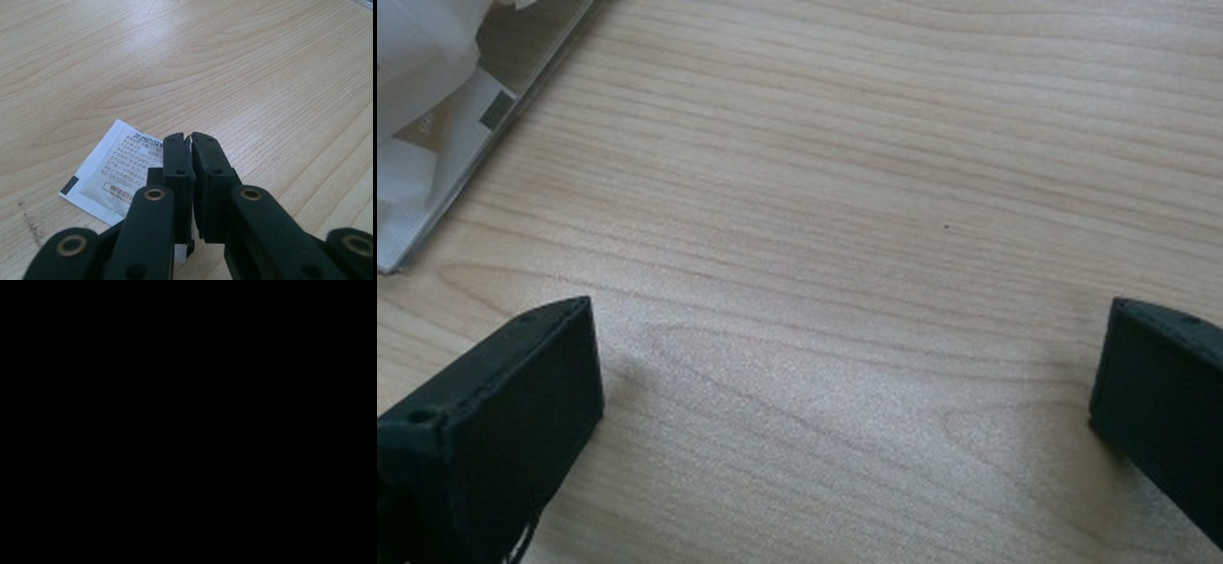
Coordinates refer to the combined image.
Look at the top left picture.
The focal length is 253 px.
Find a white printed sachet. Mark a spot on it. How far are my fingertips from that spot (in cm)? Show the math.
Where the fingertips would meet: pixel (185, 154), depth ≈ 11.2 cm
White printed sachet: pixel (113, 169), depth ≈ 12.7 cm
Ahead = object depth − fingertip depth = 12.7 − 11.2 = 1.5 cm
Right of the fingertips ≈ -3.4 cm
Down from the fingertips ≈ 0.8 cm
Total distance = √(ahead² + right² + down²) = √(1.5² + (-3.4)² + 0.8²) = 3.8 cm
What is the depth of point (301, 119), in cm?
14.7
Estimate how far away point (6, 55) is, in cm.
16.8
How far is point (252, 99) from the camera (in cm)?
15.3
